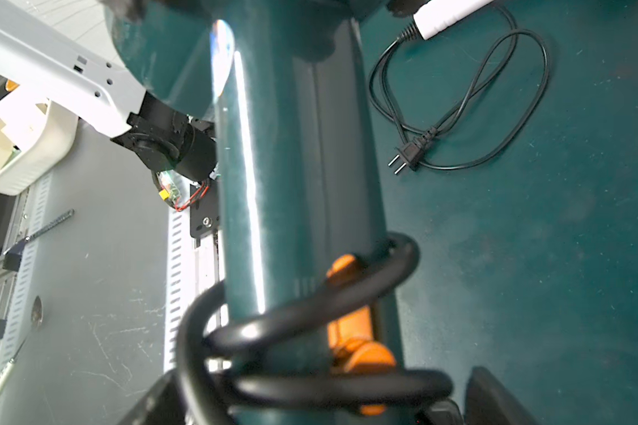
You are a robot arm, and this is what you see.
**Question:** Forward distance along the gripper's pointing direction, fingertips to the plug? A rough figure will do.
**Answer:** 311 millimeters

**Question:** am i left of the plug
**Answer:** yes

